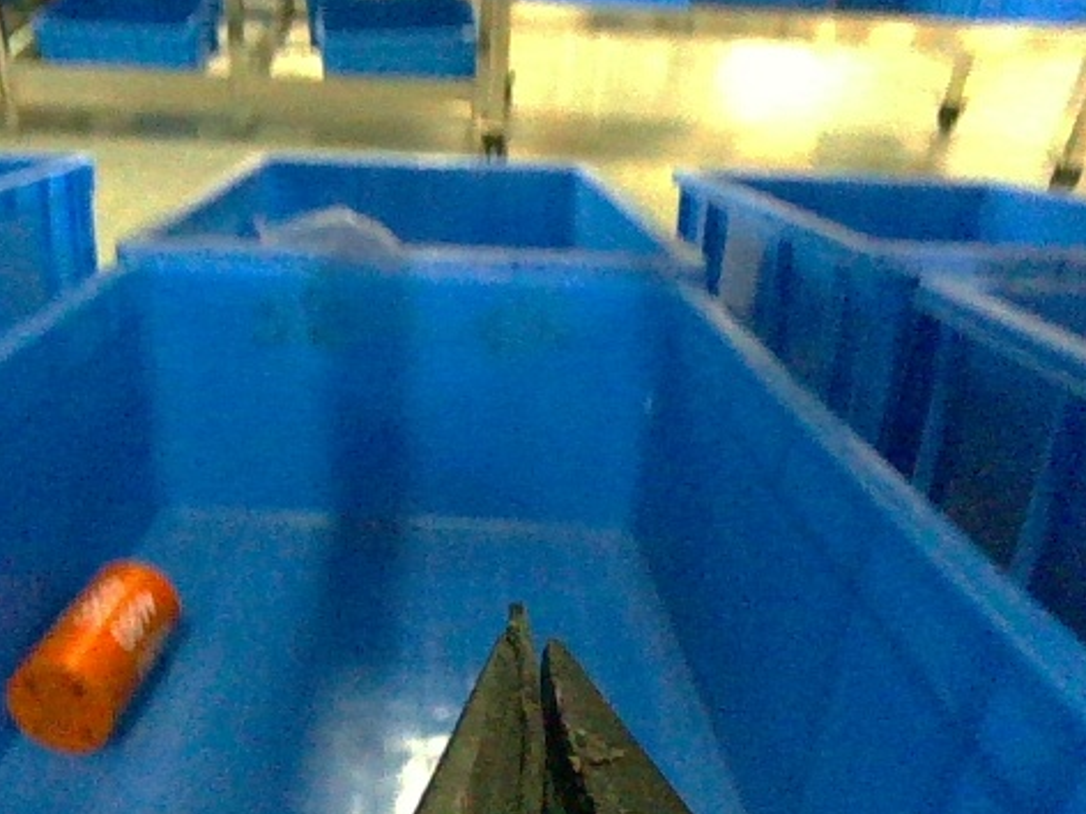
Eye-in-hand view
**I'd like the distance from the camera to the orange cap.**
Approx. 37.5 cm

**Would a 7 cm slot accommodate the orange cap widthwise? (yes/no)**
Yes

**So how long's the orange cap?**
Approx. 9.0 cm

